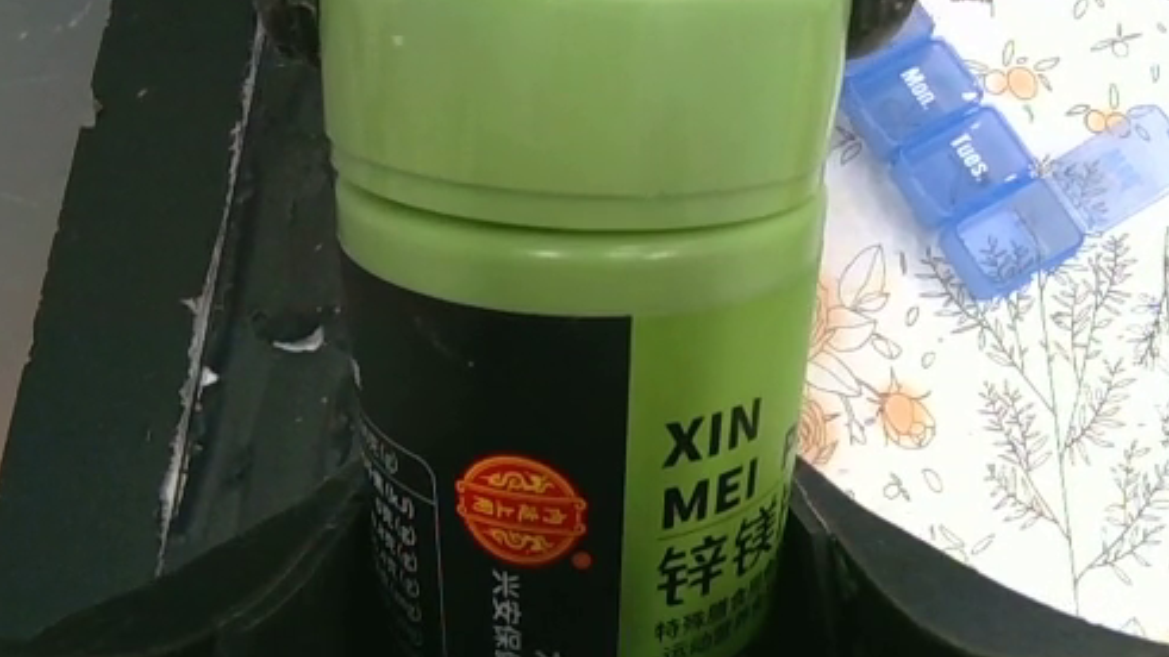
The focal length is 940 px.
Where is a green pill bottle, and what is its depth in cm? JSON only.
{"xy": [579, 141], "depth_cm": 7.1}
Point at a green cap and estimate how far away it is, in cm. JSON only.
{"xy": [510, 84], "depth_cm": 6.9}
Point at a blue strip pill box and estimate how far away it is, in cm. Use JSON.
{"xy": [1008, 215], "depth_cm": 29.8}
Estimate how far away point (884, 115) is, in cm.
30.5
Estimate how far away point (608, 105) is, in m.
0.069
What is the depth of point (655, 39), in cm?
6.8
